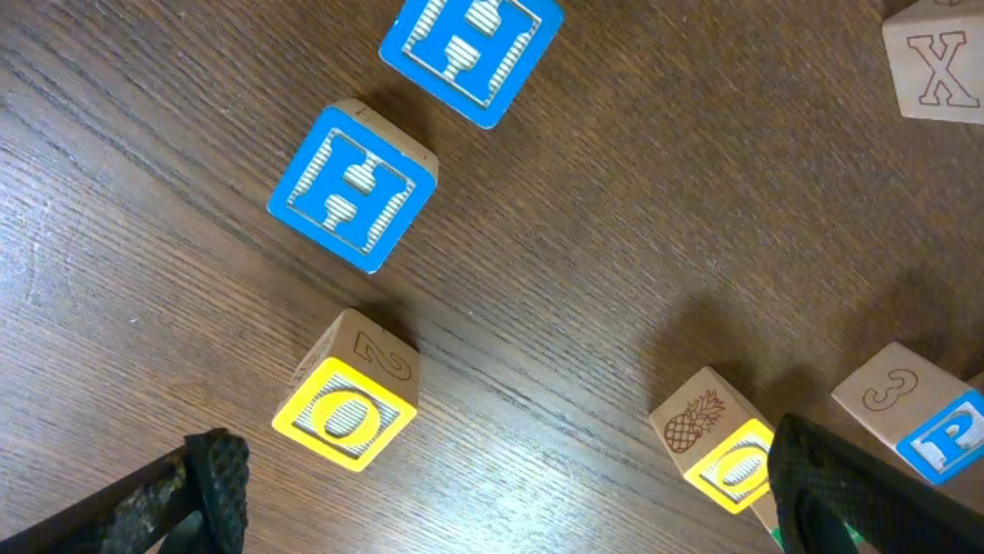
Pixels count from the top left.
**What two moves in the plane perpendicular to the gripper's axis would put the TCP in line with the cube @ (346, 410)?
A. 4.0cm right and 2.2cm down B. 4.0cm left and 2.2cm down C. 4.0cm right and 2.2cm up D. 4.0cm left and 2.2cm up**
B. 4.0cm left and 2.2cm down

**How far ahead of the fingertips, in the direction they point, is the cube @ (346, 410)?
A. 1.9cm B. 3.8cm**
B. 3.8cm

